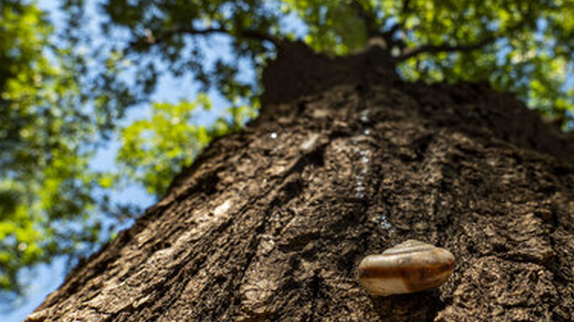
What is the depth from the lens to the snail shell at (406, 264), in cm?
15.3
